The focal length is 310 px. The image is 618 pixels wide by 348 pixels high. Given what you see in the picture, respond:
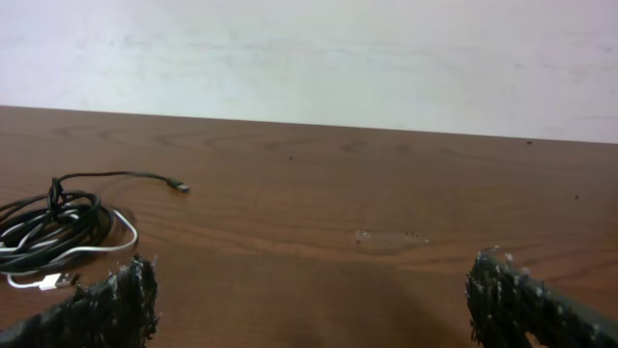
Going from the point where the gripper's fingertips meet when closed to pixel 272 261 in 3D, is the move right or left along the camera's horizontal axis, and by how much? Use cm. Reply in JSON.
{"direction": "left", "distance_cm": 3.3}

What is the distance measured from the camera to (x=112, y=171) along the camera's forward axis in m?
0.452

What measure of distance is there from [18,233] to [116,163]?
0.169 m

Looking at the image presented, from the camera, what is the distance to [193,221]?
14.39 inches

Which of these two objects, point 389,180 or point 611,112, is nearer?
point 389,180

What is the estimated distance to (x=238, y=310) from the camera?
268 mm

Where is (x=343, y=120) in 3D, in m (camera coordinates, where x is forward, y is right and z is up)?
(0.599, 0.071, 0.100)

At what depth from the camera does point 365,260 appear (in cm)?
32.0

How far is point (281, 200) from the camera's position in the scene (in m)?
0.405

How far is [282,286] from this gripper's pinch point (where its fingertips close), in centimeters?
20.9

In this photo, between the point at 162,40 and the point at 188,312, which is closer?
the point at 188,312

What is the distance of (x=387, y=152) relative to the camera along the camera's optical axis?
1.724ft

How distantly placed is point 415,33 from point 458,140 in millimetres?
204

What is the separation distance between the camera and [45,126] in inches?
22.92

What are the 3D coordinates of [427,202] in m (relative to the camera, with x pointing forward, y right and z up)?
(0.408, 0.158, -0.039)

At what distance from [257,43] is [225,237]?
1.170ft

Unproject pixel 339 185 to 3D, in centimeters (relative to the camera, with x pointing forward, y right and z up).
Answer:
(43.6, 4.6, -1.7)

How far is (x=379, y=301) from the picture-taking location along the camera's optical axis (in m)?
0.280

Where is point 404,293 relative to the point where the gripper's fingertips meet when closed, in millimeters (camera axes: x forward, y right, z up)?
(192, 90, -76)

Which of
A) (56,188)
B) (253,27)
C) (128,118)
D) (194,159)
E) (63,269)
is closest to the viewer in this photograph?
(63,269)

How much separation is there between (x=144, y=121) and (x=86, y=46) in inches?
6.62

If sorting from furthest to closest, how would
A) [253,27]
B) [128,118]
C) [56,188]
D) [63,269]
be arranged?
1. [128,118]
2. [253,27]
3. [56,188]
4. [63,269]

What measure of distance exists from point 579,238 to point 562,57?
12.89 inches

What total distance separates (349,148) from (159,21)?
398 millimetres

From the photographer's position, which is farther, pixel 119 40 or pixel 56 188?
pixel 119 40

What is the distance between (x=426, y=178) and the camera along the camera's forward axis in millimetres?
457

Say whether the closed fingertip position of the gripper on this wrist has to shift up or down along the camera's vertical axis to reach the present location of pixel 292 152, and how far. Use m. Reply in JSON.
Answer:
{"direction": "up", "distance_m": 0.068}
